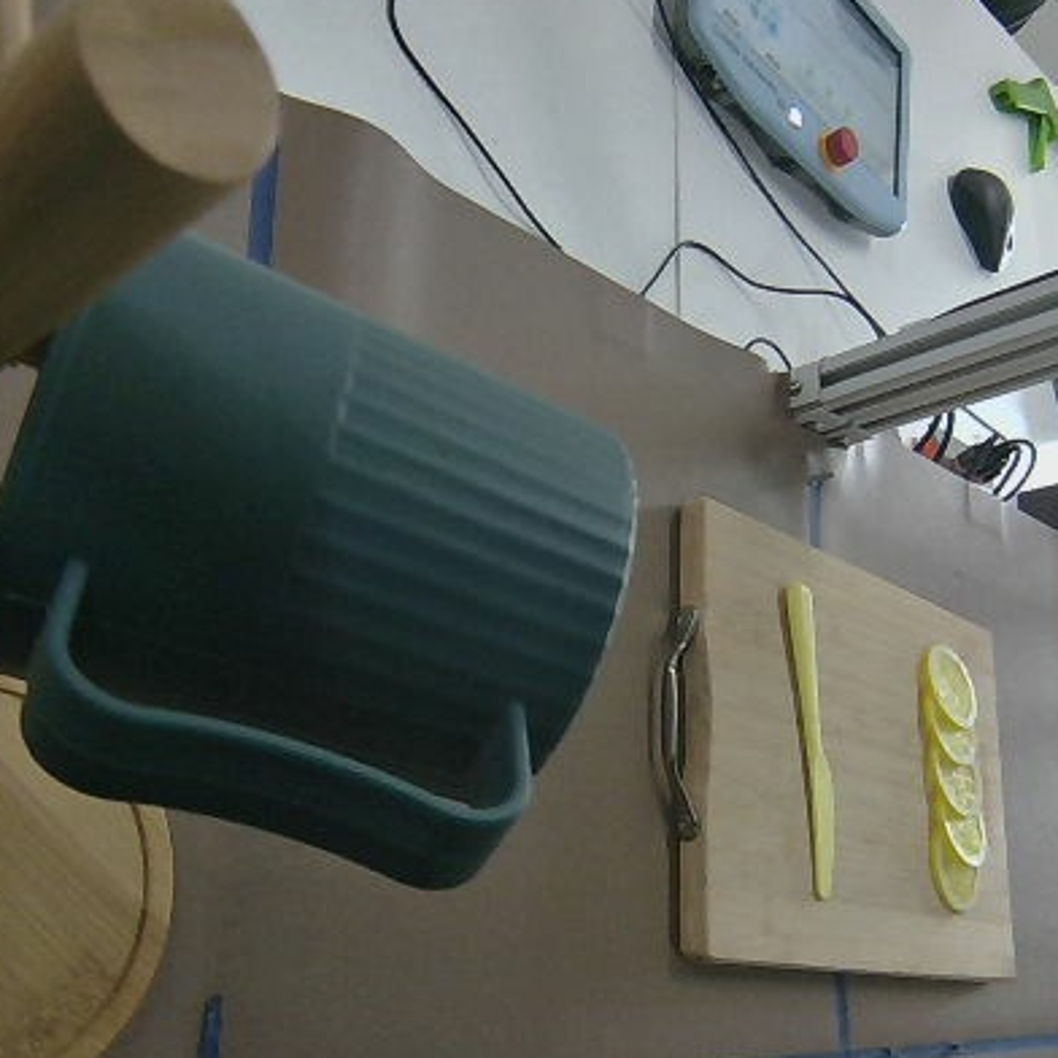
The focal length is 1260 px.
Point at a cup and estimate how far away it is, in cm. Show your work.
Pixel: (300, 576)
Opposite edges: (12, 458), (577, 709)
Apparent size = √((577 - 12)² + (709 - 458)²) = 618 px
Actual size ≈ 9.5 cm
Depth = focal length × actual size / apparent size = 1260 × 9.5 / 618 = 19.4 cm
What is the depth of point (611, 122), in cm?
86.7
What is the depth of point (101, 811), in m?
0.410
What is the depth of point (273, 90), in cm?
14.0
